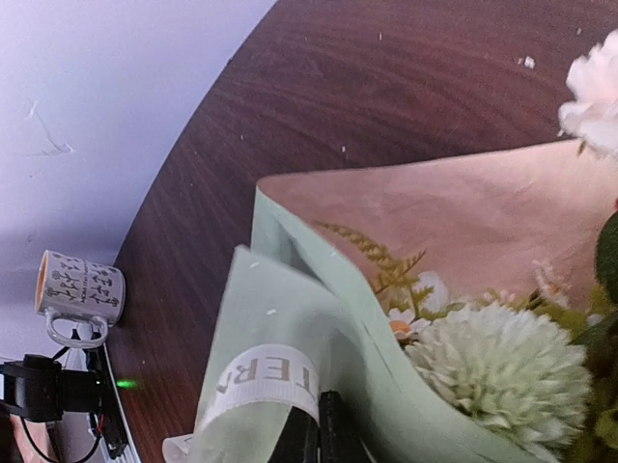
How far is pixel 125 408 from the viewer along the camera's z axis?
0.335 metres

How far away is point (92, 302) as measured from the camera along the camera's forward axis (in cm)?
34.7

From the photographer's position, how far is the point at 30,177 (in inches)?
14.09

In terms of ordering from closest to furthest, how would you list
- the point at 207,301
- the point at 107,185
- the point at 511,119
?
the point at 511,119
the point at 207,301
the point at 107,185

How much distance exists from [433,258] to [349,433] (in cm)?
11.6

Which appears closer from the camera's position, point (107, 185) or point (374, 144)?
point (374, 144)

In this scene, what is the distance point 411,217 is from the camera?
0.578ft

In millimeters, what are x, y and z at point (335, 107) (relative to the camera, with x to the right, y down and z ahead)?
(17, -96, 245)

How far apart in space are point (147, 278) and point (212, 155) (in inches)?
6.70

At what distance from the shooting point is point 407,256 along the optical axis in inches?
6.76

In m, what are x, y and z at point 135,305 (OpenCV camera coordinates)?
(-0.227, 0.096, 0.368)

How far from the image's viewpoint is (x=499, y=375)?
7.0cm

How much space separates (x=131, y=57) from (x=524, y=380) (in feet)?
1.673

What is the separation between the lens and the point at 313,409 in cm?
7.5

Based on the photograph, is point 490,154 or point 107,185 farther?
point 107,185

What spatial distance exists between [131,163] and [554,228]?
0.510 m

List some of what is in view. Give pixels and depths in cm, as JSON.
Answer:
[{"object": "patterned mug", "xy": [82, 289], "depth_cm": 33.9}, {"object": "ribbon", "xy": [266, 381], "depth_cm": 8.2}, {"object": "flowers", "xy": [497, 371], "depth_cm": 7.1}]

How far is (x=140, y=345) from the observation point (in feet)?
1.110
